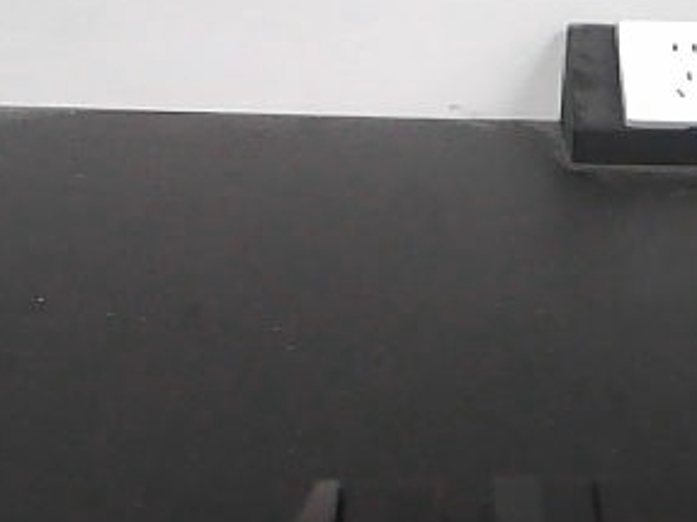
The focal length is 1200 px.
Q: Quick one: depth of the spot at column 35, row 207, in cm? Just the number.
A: 67.2
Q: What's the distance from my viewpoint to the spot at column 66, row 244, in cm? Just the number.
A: 63.0
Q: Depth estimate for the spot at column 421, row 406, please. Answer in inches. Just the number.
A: 18.8
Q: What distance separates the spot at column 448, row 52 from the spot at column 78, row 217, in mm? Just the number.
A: 279
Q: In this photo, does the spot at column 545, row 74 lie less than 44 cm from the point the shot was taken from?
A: no
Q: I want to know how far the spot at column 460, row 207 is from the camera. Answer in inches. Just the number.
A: 26.4
